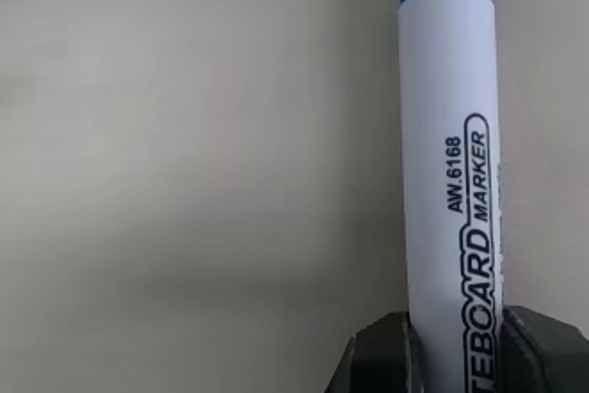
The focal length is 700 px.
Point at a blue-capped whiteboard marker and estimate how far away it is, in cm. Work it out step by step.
Location: (449, 54)
Endpoints: (411, 321), (501, 318)
Apparent size = sqrt((501 - 411)**2 + (321 - 318)**2) = 90 px
Real size ~ 1.2 cm
Distance from the camera = focal length * real size / apparent size = 700 * 1.2 / 90 = 9.3 cm
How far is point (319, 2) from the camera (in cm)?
10.7
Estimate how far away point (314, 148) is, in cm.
10.6
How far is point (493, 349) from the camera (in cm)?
9.1
